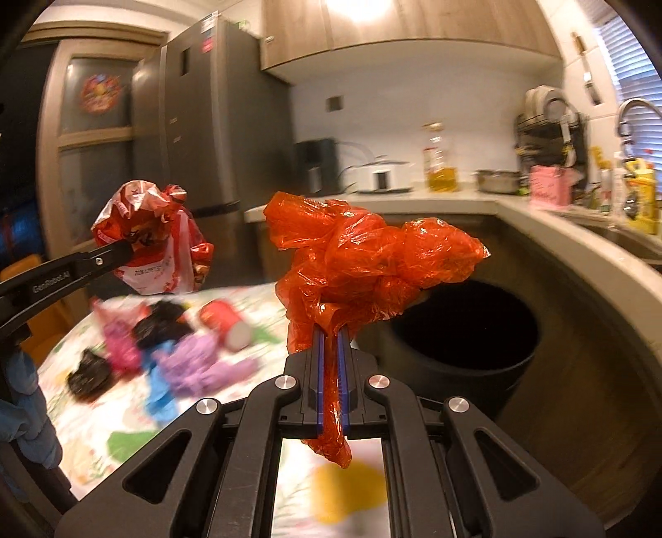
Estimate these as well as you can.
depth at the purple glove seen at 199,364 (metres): 0.298
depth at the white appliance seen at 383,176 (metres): 1.043
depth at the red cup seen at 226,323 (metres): 0.358
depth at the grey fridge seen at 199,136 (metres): 0.845
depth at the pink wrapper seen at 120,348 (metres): 0.285
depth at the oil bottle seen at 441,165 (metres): 1.026
